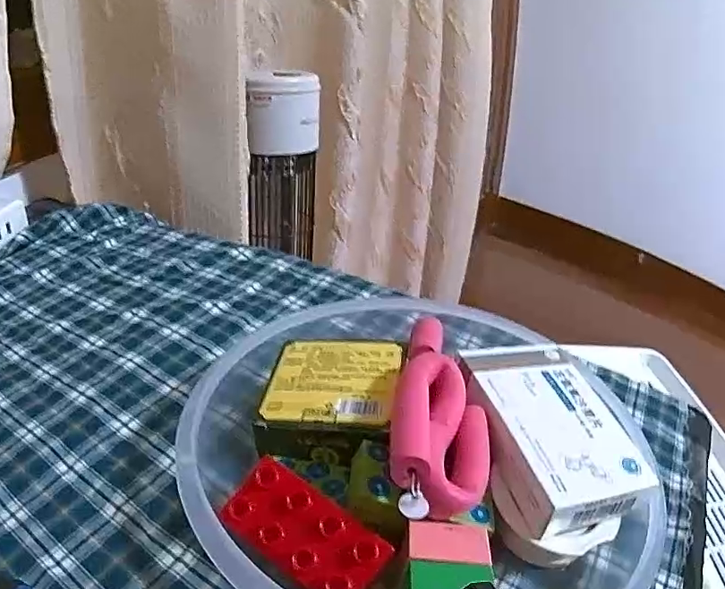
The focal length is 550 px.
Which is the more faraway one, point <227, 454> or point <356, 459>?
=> point <227, 454>
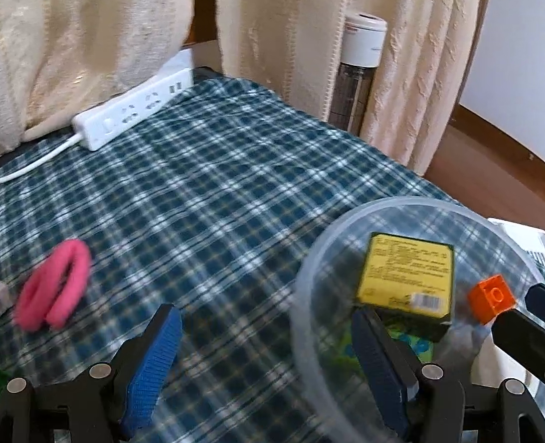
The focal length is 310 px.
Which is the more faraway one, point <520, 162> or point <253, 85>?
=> point <520, 162>
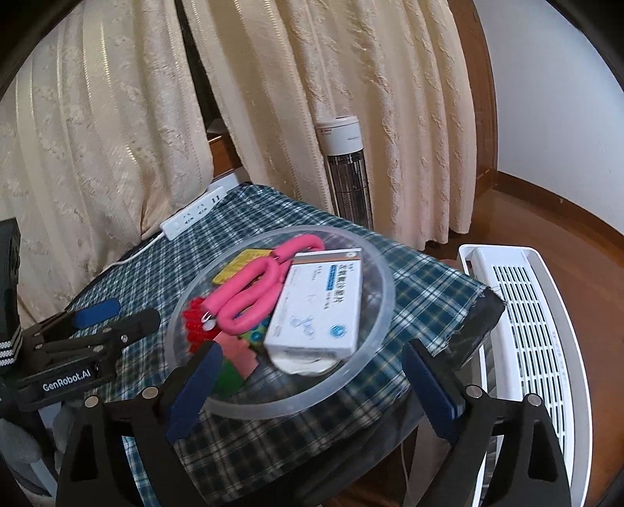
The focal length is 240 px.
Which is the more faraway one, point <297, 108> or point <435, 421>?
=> point <297, 108>
